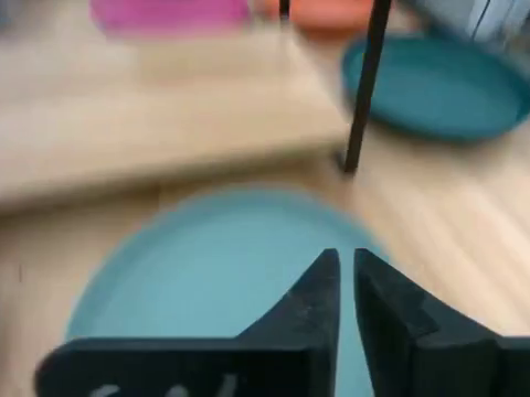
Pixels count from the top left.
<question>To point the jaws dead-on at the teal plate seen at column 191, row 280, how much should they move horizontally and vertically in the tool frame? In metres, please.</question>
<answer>left: 0.09, then down: 0.07</answer>
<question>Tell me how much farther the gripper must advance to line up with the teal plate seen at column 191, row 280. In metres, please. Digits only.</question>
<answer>0.09</answer>
